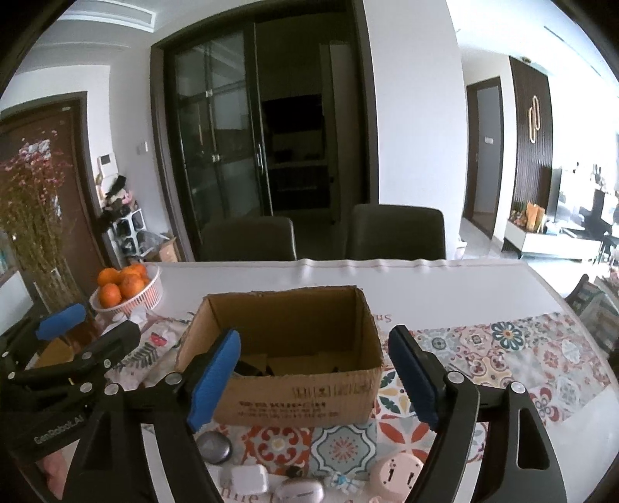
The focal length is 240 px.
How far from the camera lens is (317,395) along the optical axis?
0.746 feet

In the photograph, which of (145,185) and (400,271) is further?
(145,185)

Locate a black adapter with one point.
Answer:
[250, 367]

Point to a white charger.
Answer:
(243, 478)

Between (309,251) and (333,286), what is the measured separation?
1600mm

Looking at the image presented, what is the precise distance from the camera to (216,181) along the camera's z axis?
1583 mm

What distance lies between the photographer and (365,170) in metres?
1.476

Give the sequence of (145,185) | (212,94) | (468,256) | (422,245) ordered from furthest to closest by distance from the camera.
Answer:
(468,256) → (145,185) → (212,94) → (422,245)

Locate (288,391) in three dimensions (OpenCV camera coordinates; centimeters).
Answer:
(-2.5, 13.0, 22.3)

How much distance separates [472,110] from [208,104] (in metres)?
3.488

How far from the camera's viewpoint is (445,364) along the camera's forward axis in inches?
14.09

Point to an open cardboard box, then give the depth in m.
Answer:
(302, 398), 0.232 m

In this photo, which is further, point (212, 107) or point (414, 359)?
point (212, 107)

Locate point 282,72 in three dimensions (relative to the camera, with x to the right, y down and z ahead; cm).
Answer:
(-20.6, -132.5, 122.7)

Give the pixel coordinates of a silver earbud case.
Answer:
[300,491]

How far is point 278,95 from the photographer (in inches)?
51.78

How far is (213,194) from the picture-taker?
1640mm

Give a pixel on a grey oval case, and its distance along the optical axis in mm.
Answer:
(212, 445), 239 mm

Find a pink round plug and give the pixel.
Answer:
[394, 472]

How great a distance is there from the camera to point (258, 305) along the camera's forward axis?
346 mm

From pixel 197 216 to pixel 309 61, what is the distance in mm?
1465

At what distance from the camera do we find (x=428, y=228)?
802 mm

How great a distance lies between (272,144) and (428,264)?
1348mm
